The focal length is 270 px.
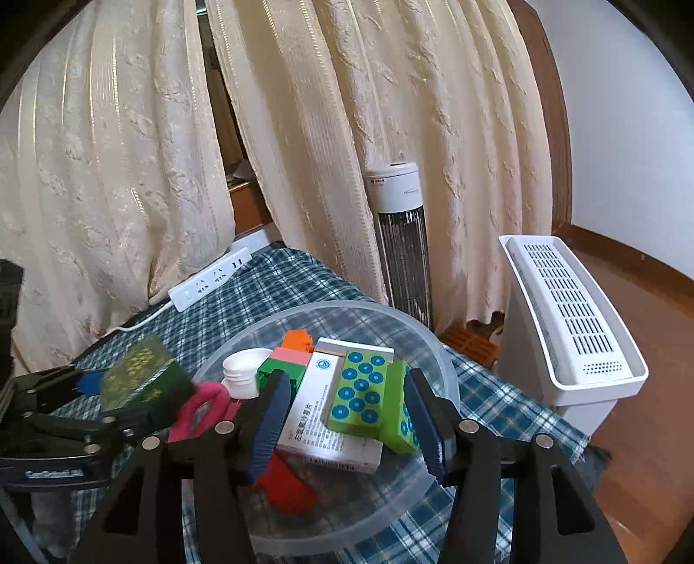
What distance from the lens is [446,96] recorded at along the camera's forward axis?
0.516 m

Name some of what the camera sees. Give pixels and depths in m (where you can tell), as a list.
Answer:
- green dotted block (360, 397): 0.159 m
- white medicine box (317, 417): 0.161 m
- clear plastic basin (438, 347)

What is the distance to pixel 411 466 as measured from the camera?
0.145 metres

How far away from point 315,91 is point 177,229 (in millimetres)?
348

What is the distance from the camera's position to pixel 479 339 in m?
1.005

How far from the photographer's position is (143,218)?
0.404 m

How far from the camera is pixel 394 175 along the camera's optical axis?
494 millimetres

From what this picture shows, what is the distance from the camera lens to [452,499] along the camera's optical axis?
0.117 meters

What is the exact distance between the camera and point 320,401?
0.561 ft

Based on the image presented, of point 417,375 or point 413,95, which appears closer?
point 417,375

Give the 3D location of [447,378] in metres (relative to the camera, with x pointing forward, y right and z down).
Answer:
(0.162, 0.064, 0.048)

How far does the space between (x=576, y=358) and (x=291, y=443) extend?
1.326 ft

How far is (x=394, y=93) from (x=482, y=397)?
0.763m

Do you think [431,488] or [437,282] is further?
[437,282]

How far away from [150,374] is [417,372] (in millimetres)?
150

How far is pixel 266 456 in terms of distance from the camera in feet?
0.256

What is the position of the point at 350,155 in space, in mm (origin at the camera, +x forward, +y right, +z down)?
(436, 3, -276)

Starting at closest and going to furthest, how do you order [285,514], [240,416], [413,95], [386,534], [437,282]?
[240,416] → [386,534] → [285,514] → [413,95] → [437,282]
